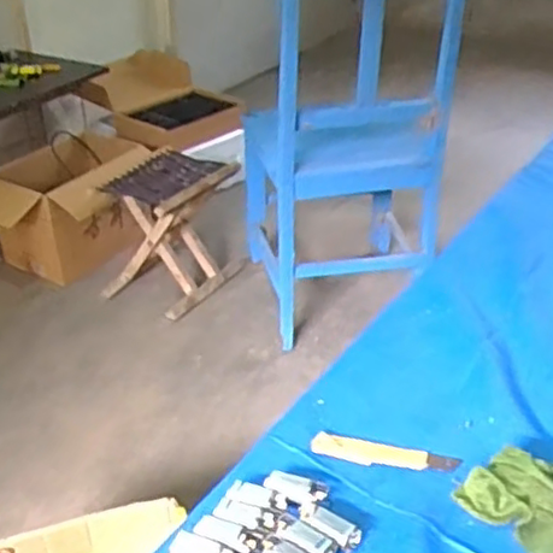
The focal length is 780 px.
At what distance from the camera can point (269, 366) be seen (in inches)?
69.77

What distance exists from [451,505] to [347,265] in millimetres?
1155

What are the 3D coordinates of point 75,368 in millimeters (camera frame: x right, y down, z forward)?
(-471, 214, 1788)

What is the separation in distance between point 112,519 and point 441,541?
0.75 metres

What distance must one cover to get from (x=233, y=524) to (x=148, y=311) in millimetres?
1385

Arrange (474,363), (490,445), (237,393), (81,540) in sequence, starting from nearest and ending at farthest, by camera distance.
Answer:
(490,445) < (474,363) < (81,540) < (237,393)

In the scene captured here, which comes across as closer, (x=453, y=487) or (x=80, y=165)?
(x=453, y=487)

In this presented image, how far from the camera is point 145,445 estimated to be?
5.106 feet

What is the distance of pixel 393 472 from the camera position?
62.0cm

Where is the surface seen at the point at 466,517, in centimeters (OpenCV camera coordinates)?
(14.0, 17.8, 57.6)

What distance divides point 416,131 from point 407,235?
0.45 meters

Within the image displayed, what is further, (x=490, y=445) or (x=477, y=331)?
(x=477, y=331)

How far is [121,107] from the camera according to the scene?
239.3 centimetres

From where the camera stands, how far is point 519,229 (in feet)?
3.08

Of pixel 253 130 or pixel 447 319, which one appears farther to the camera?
pixel 253 130

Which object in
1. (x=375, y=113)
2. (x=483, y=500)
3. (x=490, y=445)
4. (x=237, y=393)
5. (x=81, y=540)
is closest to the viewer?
(x=483, y=500)

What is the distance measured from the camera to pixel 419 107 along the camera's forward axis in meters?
1.56

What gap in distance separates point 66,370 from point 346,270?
2.247ft

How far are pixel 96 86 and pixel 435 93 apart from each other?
3.637 ft

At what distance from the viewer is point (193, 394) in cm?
170.1

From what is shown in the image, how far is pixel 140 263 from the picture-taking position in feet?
6.51

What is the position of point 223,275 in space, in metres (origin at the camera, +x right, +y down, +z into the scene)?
(-0.140, -0.003, 2.044)

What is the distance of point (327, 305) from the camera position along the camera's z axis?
6.367 feet
